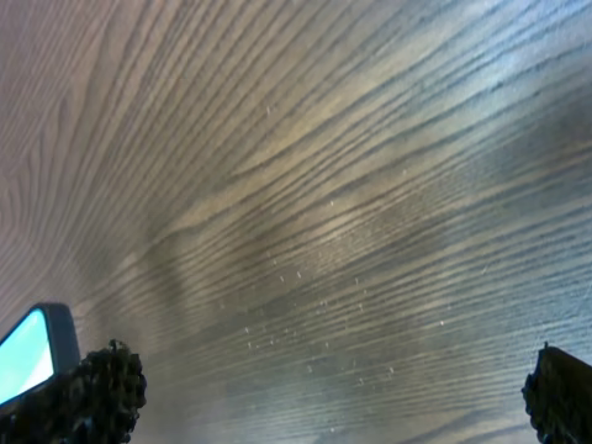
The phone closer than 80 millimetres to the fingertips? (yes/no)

no

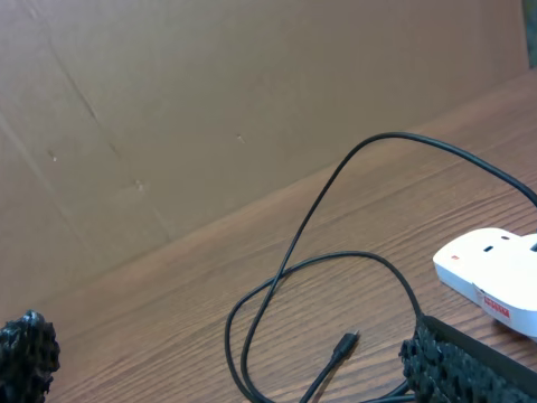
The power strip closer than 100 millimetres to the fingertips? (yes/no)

no

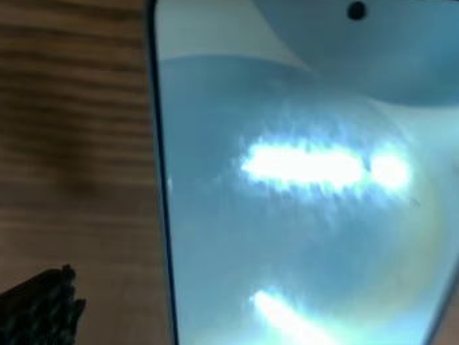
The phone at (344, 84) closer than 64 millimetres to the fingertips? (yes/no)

yes

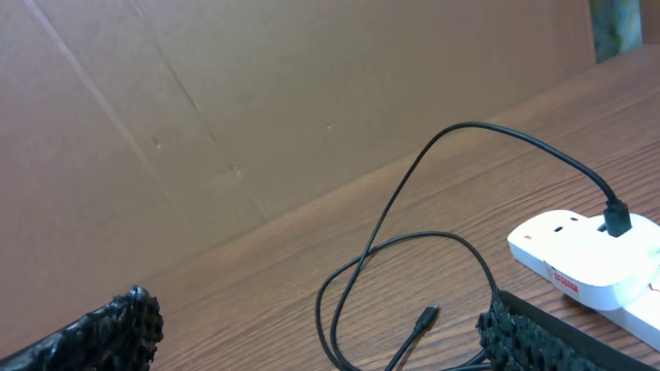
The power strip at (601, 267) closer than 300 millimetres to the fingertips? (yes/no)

yes

